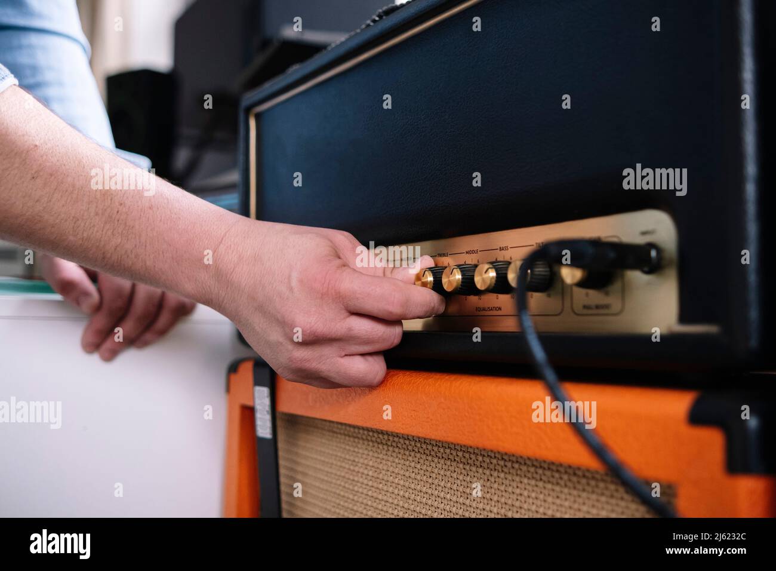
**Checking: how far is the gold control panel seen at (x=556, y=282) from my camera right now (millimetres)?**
534 millimetres, roughly.

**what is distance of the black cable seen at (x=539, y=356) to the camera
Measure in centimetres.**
The depth is 44.7 centimetres.

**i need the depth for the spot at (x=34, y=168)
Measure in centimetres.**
That's 56.9 centimetres.

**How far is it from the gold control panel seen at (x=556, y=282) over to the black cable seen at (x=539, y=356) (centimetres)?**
Roughly 9.8 centimetres in a straight line.

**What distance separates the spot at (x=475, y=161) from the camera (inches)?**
I'd estimate 22.3 inches.

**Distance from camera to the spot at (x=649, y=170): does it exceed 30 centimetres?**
Yes

